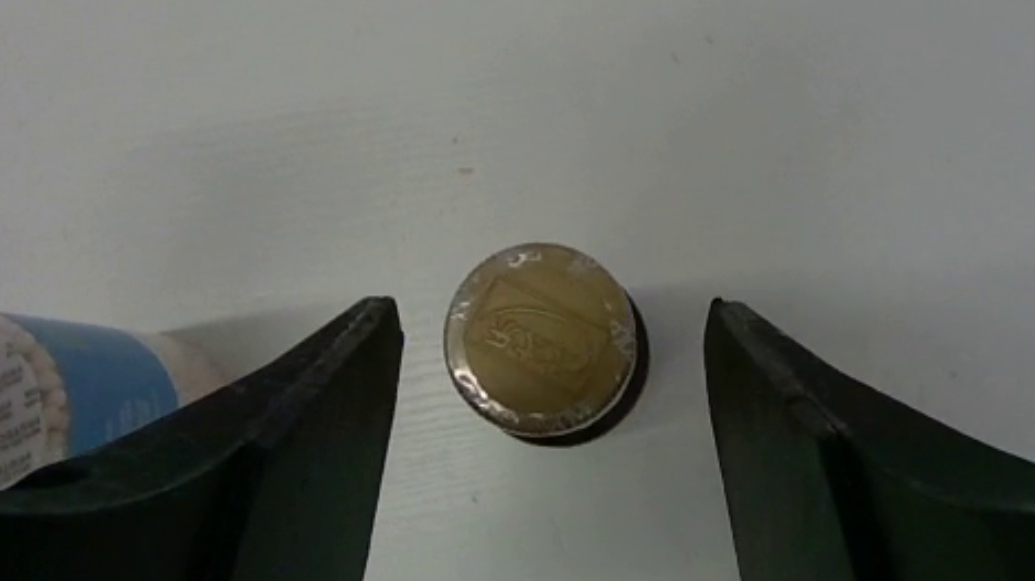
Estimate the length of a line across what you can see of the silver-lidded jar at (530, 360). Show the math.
Actual span ≈ 2.8 cm
Endpoints: (478, 413), (613, 278)
Span in pixels = √((613 - 478)² + (413 - 278)²) = 191 px
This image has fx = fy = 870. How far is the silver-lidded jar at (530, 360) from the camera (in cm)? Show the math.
Distance from the camera = focal length × actual span / span in pixels = 870 × 2.8 / 191 = 12.8 cm
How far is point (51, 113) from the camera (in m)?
0.30
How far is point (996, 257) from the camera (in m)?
0.27
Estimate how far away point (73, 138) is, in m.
0.30
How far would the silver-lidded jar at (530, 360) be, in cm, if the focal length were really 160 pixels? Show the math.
Distance from the camera = focal length × actual span / span in pixels = 160 × 2.8 / 191 = 2.3 cm
